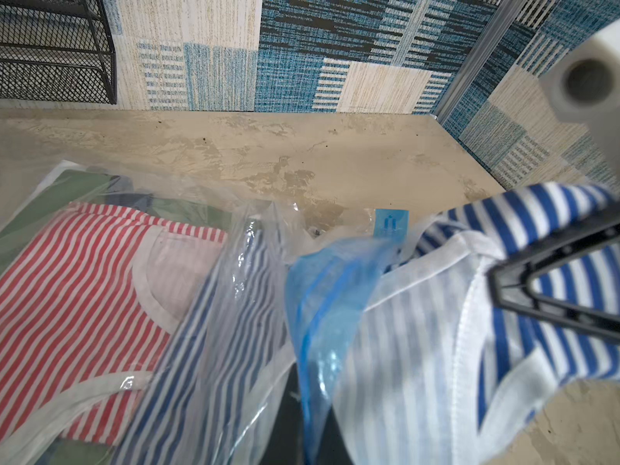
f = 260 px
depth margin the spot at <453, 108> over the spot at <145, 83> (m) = 0.304
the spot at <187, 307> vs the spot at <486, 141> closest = spot at <187, 307>
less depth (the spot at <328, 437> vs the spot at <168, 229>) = spot at <328, 437>
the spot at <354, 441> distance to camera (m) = 0.094
